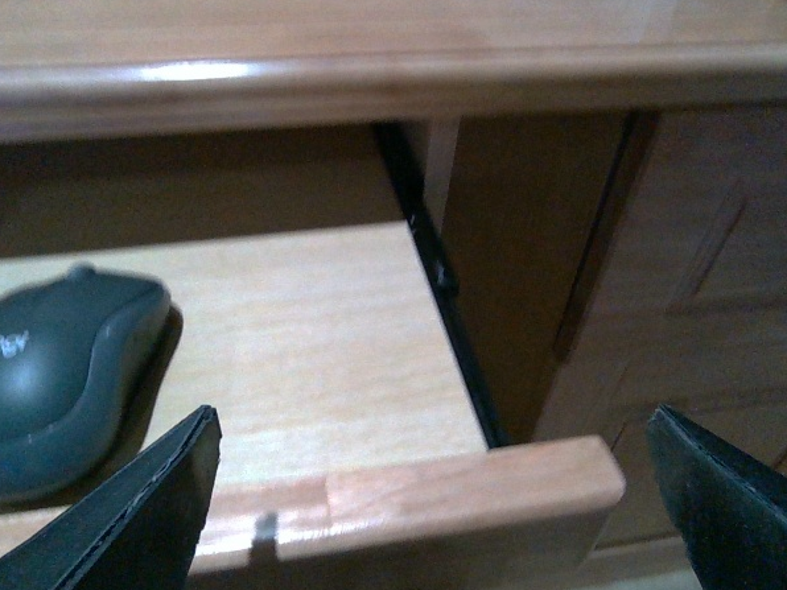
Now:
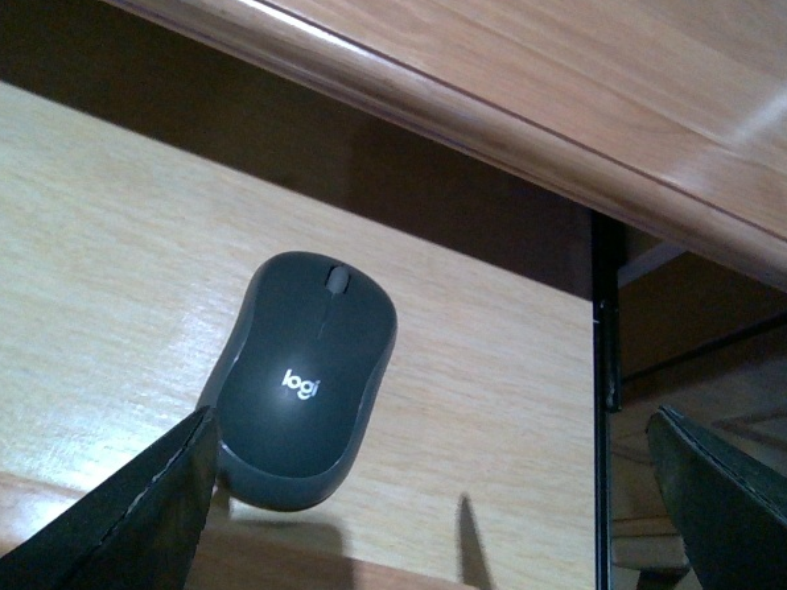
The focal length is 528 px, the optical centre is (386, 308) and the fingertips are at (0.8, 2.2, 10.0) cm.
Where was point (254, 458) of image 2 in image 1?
out of view
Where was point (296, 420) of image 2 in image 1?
[0, 377]
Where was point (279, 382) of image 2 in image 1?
out of view
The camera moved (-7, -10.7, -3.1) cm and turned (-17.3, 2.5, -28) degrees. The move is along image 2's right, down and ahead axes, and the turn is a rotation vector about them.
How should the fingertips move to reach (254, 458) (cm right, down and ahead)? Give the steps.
In image 1: out of view, so can't triangulate
Depth by eye ≈ 15.6 cm
Right of the camera = (x - centre x) · depth / focal length = (254 - 386) · 15.6 / 528 = -3.9 cm
Down from the camera = (y - centre y) · depth / focal length = (458 - 308) · 15.6 / 528 = 4.4 cm
From the fingertips = (right, down, depth) - fingertips = (-3.9, 4.4, 15.6) - (0.8, 2.2, 10.0) = (-4.7, 2.2, 5.6) cm
If I closed now, would that point be between the fingertips? no
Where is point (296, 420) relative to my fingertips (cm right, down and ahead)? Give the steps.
In image 1: (0, 377)
Lens distortion: small
Corrected for the turn = (0, 377) rotated by (17.3, -2.5, 28) degrees = (-7, 6)
Parallax in y = 6 - 420 = -414 px
Pixels from centre = 6 - 308 = -302 px
Depth = (focal length · move down - pixels from centre · move ahead) / parallax = (528 · (-10.7) - (-302) · (-3.1)) / (-414) = (-5649.6 - 936.2) / (-414) = -6585.8 / (-414) = 15.9 cm
Right of the camera = (x - centre x) · depth / focal length = (296 - 386) · 15.9 / 528 = -2.7 cm
Down from the camera = (y - centre y) · depth / focal length = (420 - 308) · 15.9 / 528 = 3.4 cm
From the fingertips = (right, down, depth) - fingertips = (-2.7, 3.4, 15.9) - (0.8, 2.2, 10.0) = (-3.5, 1.2, 5.9) cm
If I closed now, would that point be between the fingertips? no
